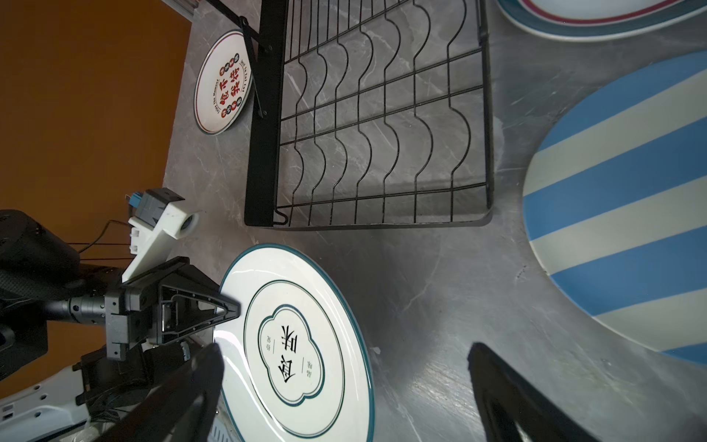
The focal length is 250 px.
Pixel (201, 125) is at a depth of 0.52 metres.
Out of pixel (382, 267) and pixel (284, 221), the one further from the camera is pixel (284, 221).
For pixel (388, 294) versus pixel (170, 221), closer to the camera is pixel (170, 221).
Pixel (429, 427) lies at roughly 0.25 metres from the camera.
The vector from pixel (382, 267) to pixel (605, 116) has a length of 0.23 metres.
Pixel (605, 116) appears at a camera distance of 0.20 metres.
